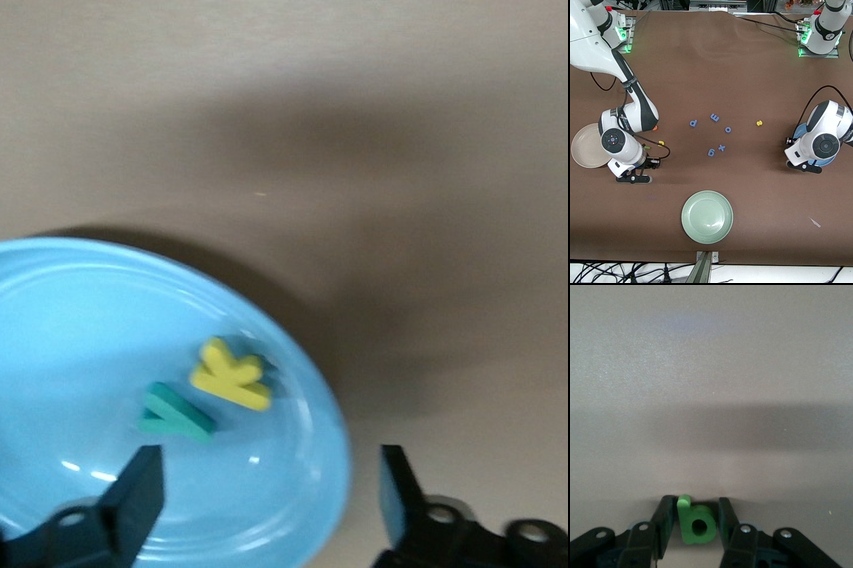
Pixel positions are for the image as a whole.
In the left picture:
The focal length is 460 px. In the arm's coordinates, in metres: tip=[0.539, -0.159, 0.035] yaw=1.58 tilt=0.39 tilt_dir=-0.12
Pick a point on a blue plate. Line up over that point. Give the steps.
Blue plate: pixel (25, 354)
Where the gripper would land: (279, 406)
Offset right in the image ≈ -0.105 m
Offset up in the image ≈ 0.023 m
Image right, in the arm's axes = (cos(yaw), sin(yaw)) = (cos(1.58), sin(1.58)) = (-0.009, 1.000)
Image up, in the arm's axes = (-sin(yaw), cos(yaw)) = (-1.000, -0.009)
Move = offset right · image right + offset up · image up = -0.105 · (-0.009, 1.000) + 0.023 · (-1.000, -0.009) = (-0.022, -0.105) m
Goal = tip + move = (0.539, -0.159) + (-0.022, -0.105) = (0.517, -0.264) m
Distance to move = √((-0.022)² + (-0.105)²) = 0.107 m
Lined up to begin with (within 0.02 m)? 0.107 ≥ 0.02, so no
